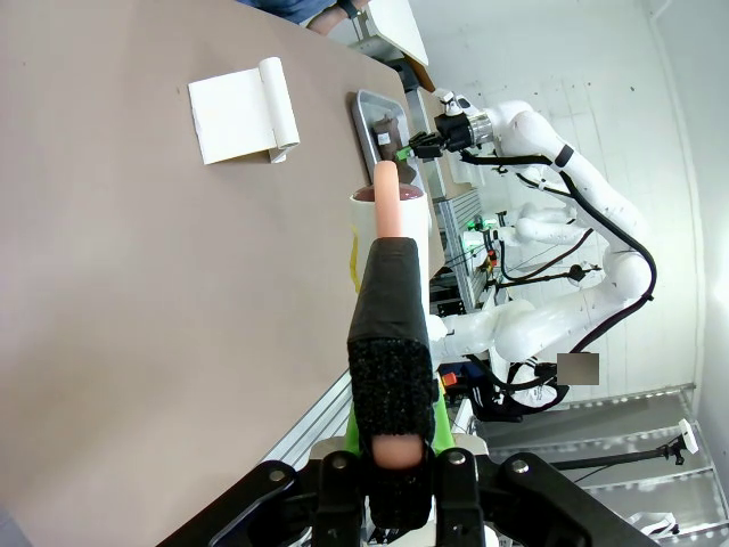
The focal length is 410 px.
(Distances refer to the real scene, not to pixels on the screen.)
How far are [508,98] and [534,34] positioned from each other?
2.163ft

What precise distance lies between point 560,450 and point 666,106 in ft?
10.793

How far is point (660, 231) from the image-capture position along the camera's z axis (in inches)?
119.28

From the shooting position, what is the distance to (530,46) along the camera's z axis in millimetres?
3035

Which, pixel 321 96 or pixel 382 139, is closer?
pixel 321 96

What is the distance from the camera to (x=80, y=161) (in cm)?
29.4

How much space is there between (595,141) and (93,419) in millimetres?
3814

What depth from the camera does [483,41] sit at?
3183 millimetres

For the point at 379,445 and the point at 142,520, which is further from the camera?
the point at 142,520

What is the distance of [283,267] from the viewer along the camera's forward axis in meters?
0.543

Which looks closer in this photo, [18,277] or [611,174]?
[18,277]

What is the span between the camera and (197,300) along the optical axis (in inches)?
15.87

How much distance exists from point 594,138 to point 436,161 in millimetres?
2028

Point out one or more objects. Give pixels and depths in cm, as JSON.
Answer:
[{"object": "white stand", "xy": [240, 114], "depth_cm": 43.5}, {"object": "lint roller", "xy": [278, 105], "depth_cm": 43.2}]

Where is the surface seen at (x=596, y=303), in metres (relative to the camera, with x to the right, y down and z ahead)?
(0.557, 0.058, 0.887)

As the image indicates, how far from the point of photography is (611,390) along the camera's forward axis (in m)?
3.686

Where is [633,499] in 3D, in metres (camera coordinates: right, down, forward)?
(2.118, 1.729, 2.427)

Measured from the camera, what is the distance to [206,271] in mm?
422
